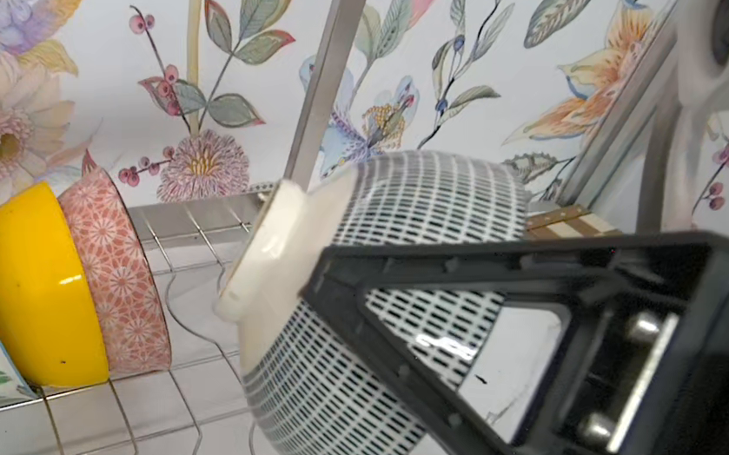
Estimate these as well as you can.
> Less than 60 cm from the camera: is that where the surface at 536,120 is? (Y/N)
N
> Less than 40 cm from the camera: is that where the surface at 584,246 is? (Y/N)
Y
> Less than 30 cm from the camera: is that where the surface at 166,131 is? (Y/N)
N
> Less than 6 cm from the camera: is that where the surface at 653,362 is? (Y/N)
N
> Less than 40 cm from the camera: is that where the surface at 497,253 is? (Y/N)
Y
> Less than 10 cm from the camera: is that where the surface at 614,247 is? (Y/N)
N
